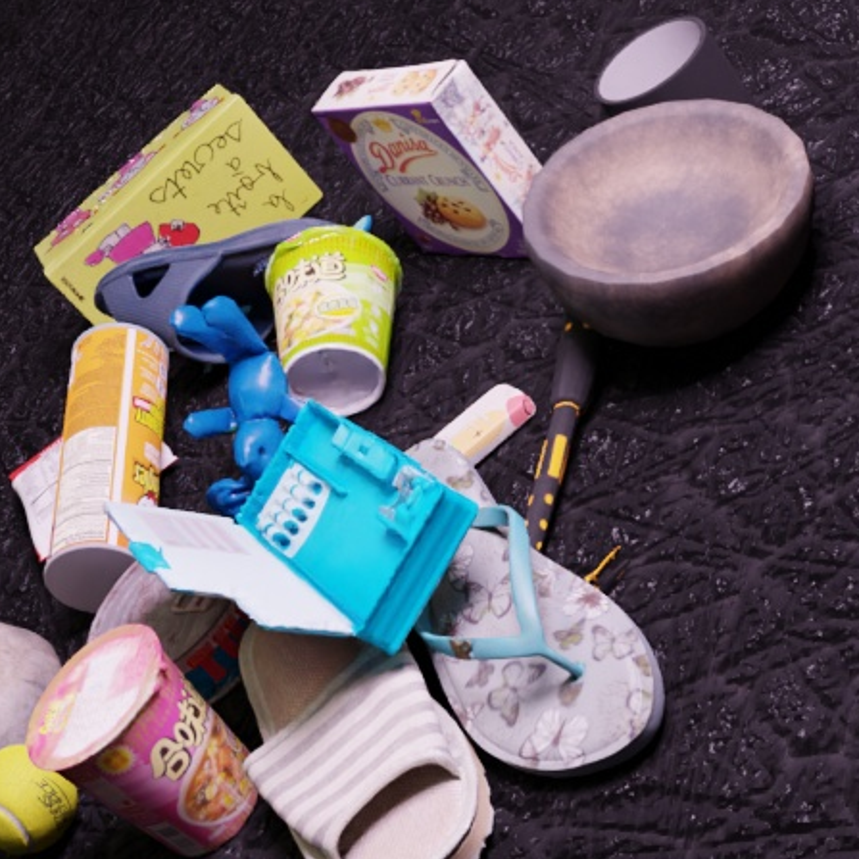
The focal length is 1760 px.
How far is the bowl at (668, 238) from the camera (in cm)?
101.1
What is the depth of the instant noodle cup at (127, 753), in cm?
98.5
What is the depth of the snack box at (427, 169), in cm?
121.5
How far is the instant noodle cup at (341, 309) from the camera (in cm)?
122.3
